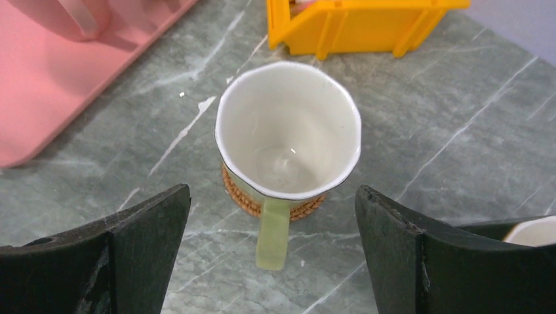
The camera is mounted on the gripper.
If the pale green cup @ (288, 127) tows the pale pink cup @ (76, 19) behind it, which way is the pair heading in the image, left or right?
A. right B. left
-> A
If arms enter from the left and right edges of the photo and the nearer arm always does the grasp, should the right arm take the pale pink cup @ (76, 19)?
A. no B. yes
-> A
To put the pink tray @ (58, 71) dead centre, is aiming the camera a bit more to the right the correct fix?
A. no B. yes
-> A
